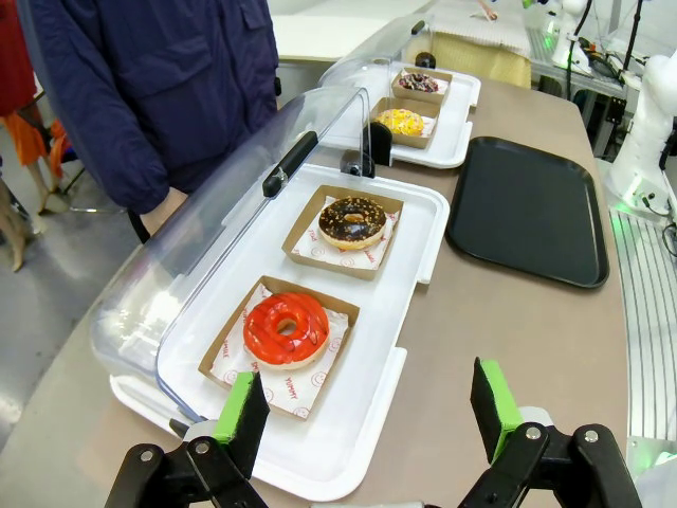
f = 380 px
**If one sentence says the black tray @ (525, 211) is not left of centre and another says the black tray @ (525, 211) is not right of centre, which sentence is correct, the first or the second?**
the first

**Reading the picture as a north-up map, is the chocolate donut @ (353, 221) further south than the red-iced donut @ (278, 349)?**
no

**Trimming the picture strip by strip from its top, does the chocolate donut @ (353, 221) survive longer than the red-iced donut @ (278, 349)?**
no

